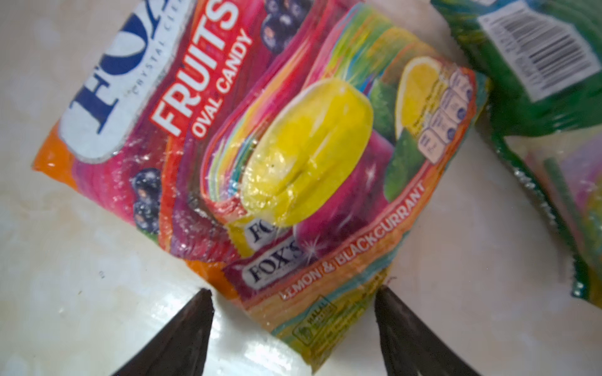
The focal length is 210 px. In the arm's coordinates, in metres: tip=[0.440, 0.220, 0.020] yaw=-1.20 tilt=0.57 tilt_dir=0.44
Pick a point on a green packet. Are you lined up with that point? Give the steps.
Green packet: pixel (534, 42)
Where the gripper would land: (294, 301)
Error right in the image ≈ 0.085 m
Error up in the image ≈ 0.095 m
Image right, in the arm's axes = (cos(yaw), sin(yaw)) = (cos(-1.20), sin(-1.20)) = (0.362, -0.932)
Image up, in the arm's axes = (-sin(yaw), cos(yaw)) = (0.932, 0.362)
Move = error right * image right + error up * image up = 0.085 * (0.362, -0.932) + 0.095 * (0.932, 0.362) = (0.119, -0.045) m
New position = tip + move = (0.440, 0.220) + (0.119, -0.045) = (0.559, 0.175) m
Distance to move = sqrt(0.119^2 + (-0.045)^2) = 0.127 m
Lined up (within 0.02 m)? 0.127 >= 0.02, so no
